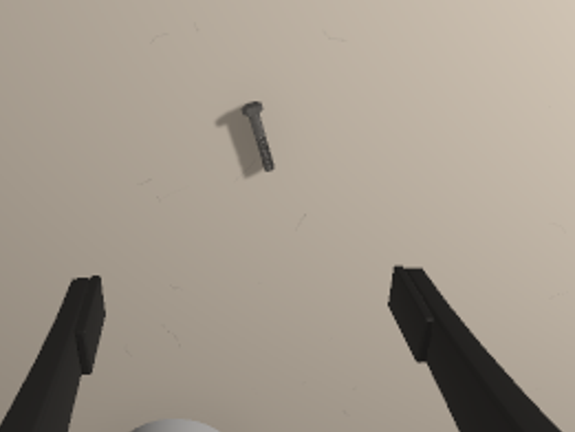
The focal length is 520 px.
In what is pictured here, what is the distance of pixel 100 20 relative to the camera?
22.9 cm

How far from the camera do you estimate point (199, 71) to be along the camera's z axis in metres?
0.249

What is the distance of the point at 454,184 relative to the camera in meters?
0.305

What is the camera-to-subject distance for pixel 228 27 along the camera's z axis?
240mm

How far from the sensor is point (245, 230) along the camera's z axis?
0.302 metres

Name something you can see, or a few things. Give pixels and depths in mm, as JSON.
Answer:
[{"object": "bolt", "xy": [258, 133], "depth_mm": 263}]

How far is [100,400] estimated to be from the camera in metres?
0.358
